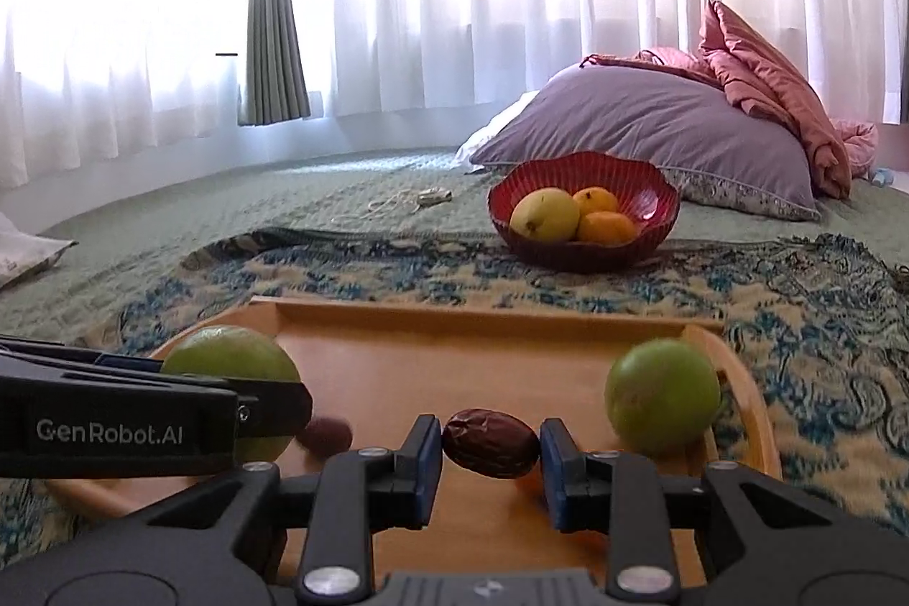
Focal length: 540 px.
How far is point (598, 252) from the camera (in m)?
0.53
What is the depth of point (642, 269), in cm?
54.7
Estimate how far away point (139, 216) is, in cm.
101.0
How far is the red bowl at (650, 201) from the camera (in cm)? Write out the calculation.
True size ≈ 21.5 cm
Opposite edges: (489, 212), (677, 212)
Size in pixels = 677 − 489 = 188 px
Depth = focal length × true size ÷ size in pixels = 540 × 21.5 ÷ 188 = 61.8 cm
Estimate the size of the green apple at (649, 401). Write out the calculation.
True size ≈ 5.7 cm
Opposite edges: (608, 419), (715, 373)
Size in pixels = √((715 − 608)² + (419 − 373)²) = 116 px
